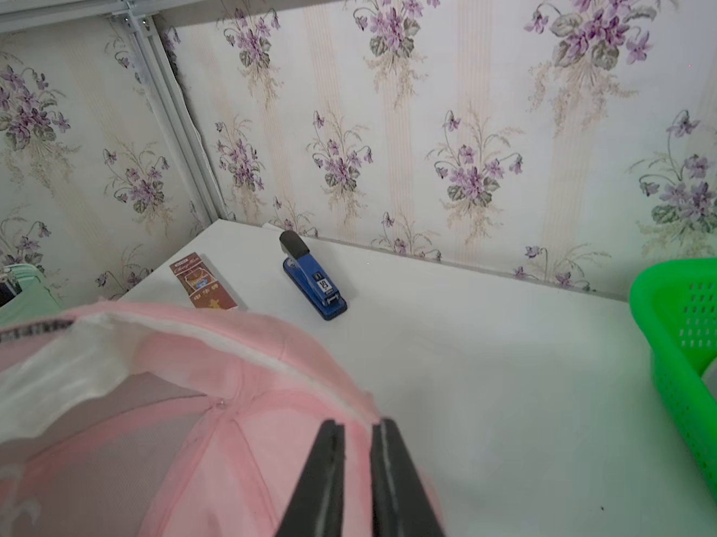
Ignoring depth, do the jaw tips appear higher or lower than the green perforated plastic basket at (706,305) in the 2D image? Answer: lower
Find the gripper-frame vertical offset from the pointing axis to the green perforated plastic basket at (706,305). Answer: 12.4 centimetres down
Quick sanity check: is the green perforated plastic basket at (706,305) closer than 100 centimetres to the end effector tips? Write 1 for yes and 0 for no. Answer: 1
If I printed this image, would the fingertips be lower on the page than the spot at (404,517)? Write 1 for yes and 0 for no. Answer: 0
